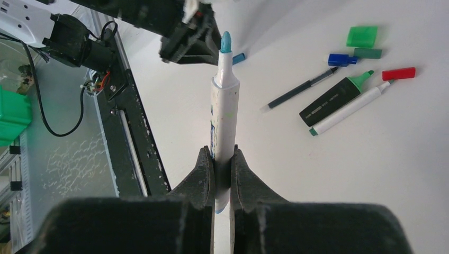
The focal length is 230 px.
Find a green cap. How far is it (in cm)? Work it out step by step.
Location: (362, 35)
Edges: (361, 26), (361, 47)
Apparent size = 47 - 26 = 21 px
True size: about 2.7 cm
Depth = focal length * true size / apparent size = 230 * 2.7 / 21 = 29.6 cm
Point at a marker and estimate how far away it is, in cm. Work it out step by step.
Location: (225, 85)
Edges: (210, 122), (236, 122)
Apparent size = 236 - 210 = 26 px
True size: about 1.2 cm
Depth = focal length * true size / apparent size = 230 * 1.2 / 26 = 10.6 cm
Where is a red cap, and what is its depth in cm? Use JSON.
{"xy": [407, 72], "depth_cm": 25.6}
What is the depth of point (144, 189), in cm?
42.6
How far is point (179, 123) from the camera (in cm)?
41.7
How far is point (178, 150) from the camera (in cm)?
40.6
